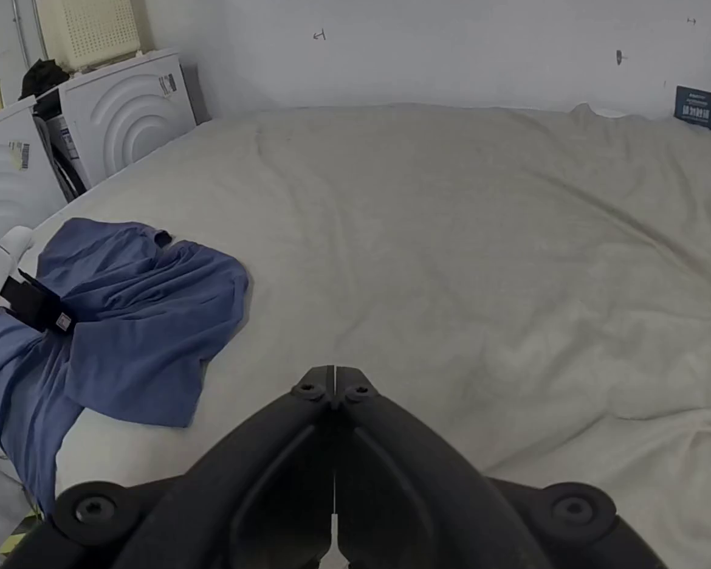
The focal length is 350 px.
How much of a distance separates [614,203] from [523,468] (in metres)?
0.405

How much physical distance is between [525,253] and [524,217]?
0.076 metres

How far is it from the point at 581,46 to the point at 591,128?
325 mm

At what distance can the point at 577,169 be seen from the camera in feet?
1.637

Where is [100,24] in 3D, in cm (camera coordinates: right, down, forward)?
(-103.3, -99.5, 84.2)

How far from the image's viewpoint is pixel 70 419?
0.265 metres

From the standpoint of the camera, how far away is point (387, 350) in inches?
12.24

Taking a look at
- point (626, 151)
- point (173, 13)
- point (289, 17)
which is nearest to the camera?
point (626, 151)

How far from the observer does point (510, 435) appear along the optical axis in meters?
0.236

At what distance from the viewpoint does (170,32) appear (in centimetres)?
111.5

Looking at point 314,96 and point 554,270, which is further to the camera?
point 314,96

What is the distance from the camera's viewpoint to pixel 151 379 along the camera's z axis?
29.2cm

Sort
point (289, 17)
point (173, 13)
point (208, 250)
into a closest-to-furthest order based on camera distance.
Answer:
point (208, 250)
point (289, 17)
point (173, 13)

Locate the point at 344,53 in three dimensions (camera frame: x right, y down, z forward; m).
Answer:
(-0.027, -0.770, 0.979)

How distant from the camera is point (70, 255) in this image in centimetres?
48.8

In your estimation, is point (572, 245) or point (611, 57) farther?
point (611, 57)

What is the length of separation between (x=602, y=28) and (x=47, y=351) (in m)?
1.408

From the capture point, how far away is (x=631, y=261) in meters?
0.328

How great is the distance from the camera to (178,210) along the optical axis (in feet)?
1.861

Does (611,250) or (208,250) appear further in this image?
(208,250)

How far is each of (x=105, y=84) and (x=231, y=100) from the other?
56.7 centimetres

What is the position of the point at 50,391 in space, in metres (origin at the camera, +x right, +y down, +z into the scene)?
(-0.334, 0.141, 0.279)
